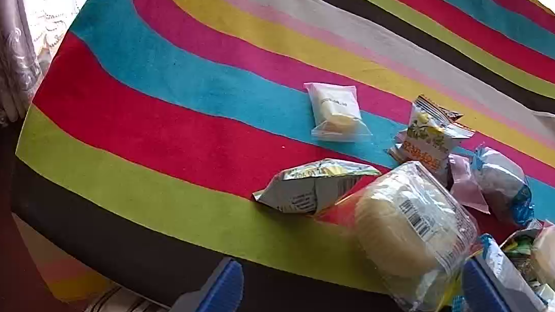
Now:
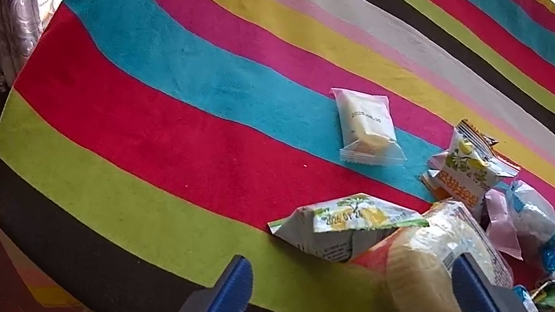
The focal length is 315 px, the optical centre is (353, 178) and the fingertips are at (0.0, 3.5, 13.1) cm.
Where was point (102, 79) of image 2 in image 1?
[107, 92]
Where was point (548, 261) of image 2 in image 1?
[518, 215]
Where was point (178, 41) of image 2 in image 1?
[169, 57]
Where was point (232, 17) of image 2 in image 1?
[214, 32]
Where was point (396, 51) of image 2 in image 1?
[364, 47]
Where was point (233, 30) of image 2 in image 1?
[216, 43]
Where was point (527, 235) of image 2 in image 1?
[493, 192]
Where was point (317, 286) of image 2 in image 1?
[296, 241]
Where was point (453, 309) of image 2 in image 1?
[416, 252]
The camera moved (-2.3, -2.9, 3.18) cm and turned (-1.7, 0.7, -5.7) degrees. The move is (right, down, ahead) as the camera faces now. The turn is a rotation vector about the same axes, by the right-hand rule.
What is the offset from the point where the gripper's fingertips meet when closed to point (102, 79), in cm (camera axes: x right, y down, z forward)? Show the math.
In image 1: (107, 92)
Lens distortion: too large to triangulate
Depth ≈ 16.8 cm
Right of the camera ≈ -18.5 cm
Down from the camera ≈ -7.3 cm
Offset = (right, down, depth) − fingertips = (-18.5, -7.3, 16.8) − (0.0, 3.5, 13.1) = (-18.5, -10.8, 3.7) cm
Between the fingers? no
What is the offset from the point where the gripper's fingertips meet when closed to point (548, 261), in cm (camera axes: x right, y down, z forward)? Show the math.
In image 1: (518, 215)
Lens distortion: too large to triangulate
Depth ≈ 21.3 cm
Right of the camera ≈ 15.7 cm
Down from the camera ≈ 6.7 cm
Offset = (right, down, depth) − fingertips = (15.7, 6.7, 21.3) − (0.0, 3.5, 13.1) = (15.7, 3.2, 8.2) cm
Between the fingers? no
